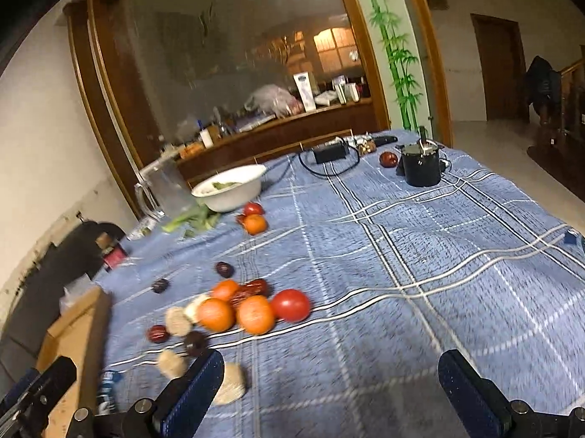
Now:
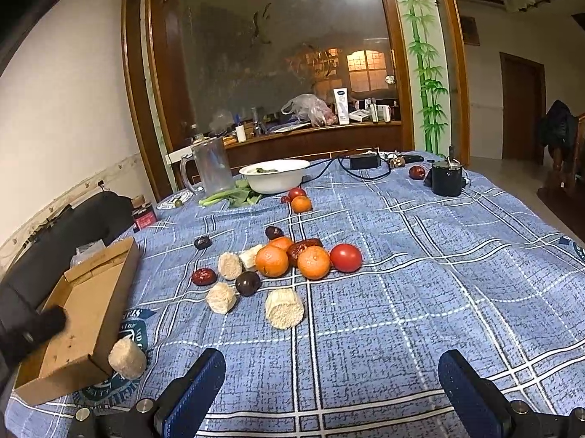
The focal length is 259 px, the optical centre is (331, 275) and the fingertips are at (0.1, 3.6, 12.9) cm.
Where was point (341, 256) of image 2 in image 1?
[284, 306]
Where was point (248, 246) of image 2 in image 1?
[200, 290]
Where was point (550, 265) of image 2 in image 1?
[554, 285]
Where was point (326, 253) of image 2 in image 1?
[268, 304]
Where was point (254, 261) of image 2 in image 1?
[198, 317]
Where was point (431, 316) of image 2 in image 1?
[392, 384]
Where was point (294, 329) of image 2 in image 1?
[238, 403]
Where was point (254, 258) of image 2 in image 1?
[197, 313]
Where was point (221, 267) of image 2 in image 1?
[169, 325]
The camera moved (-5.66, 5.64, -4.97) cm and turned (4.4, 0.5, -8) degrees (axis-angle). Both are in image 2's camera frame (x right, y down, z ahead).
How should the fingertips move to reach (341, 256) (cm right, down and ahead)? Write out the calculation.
In image 1: (284, 306)
Lens distortion: small
With the camera's turn undone = (284, 306) rotated by (-4.4, -0.5, 8) degrees = (276, 319)
Disparity in x = 276 - 341 = -65 px
Pixels from centre = 276 - 331 = -55 px
Depth = (focal length × move right - pixels from centre × move ahead) / disparity = (259 × (-5.66) - (-55) × (-4.97)) / (-65) = (-1465.94 - 273.35) / (-65) = -1739.29 / (-65) = 26.8 cm
Right of the camera = (x - centre x) × depth / focal length = (341 - 331) × 26.8 / 259 = 1.0 cm
Down from the camera = (y - centre y) × depth / focal length = (256 - 275) × 26.8 / 259 = -2.0 cm
Offset = (right, down, depth) - fingertips = (1.0, -2.0, 26.8) - (0.1, 3.6, 12.9) = (0.9, -5.6, 13.9) cm
Between the fingers? no
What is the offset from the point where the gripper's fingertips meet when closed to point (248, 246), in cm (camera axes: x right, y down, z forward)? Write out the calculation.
In image 1: (200, 290)
Lens distortion: too large to triangulate
Depth ≈ 34.8 cm
Right of the camera ≈ -11.6 cm
Down from the camera ≈ -4.0 cm
Offset = (right, down, depth) - fingertips = (-11.6, -4.0, 34.8) - (0.1, 3.6, 12.9) = (-11.7, -7.6, 21.9) cm
Between the fingers? no
